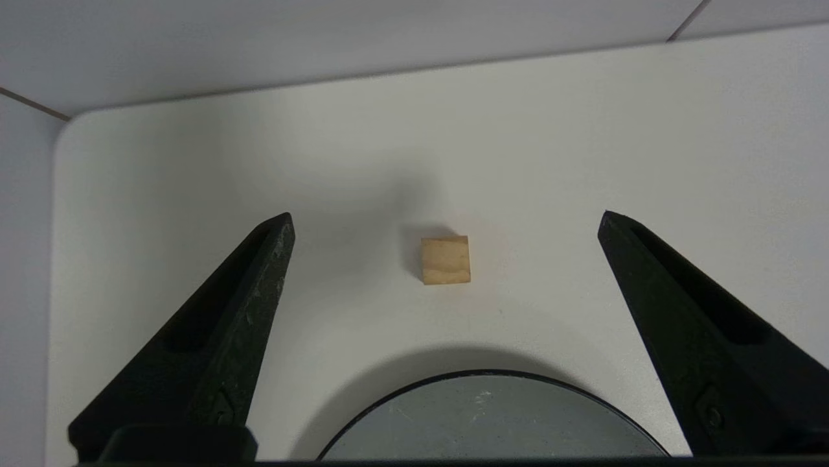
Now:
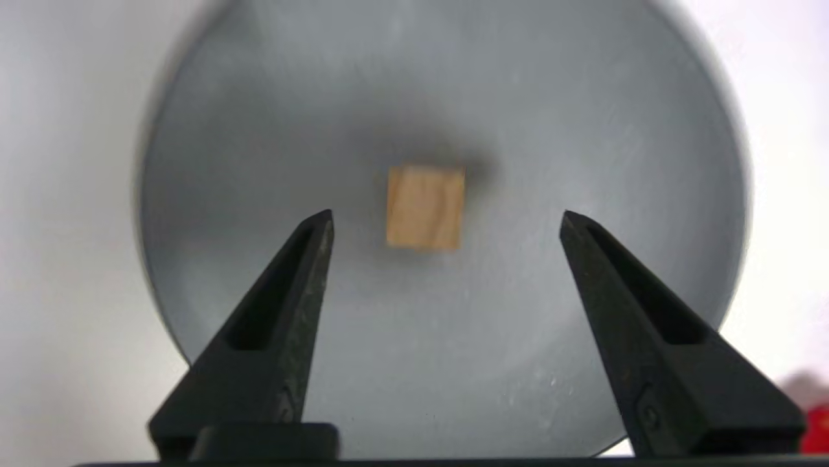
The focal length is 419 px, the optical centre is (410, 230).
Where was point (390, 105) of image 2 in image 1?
[459, 442]
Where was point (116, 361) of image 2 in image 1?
out of view
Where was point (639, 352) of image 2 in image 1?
on the gripper
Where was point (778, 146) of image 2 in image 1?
out of view
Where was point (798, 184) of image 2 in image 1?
out of view
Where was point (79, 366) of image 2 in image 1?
out of view
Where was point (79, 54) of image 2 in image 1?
hidden
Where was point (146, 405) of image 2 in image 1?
out of view
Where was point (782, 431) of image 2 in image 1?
on the gripper
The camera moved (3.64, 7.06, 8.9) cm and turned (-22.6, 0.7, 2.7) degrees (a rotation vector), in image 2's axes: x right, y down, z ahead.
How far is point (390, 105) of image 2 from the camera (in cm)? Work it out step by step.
Same point in image 1: (459, 442)
Lens distortion: small
Without the rotation = (459, 442) rotated by (22.6, -0.7, -2.7) degrees = (454, 259)
Parallax in y = 259 − 105 = 154 px
Pixels from centre = 259 − 230 = 29 px
Depth = (focal length × move down − pixels from centre × move ahead) ÷ parallax = (419 × 7.06 − 29 × 8.9) ÷ 154 = (2958.14 − 258.1) ÷ 154 = 2700.04 ÷ 154 = 17.5 cm
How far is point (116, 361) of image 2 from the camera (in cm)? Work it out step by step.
Same point in image 1: out of view, so can't triangulate
Depth by eye ≈ 22.5 cm
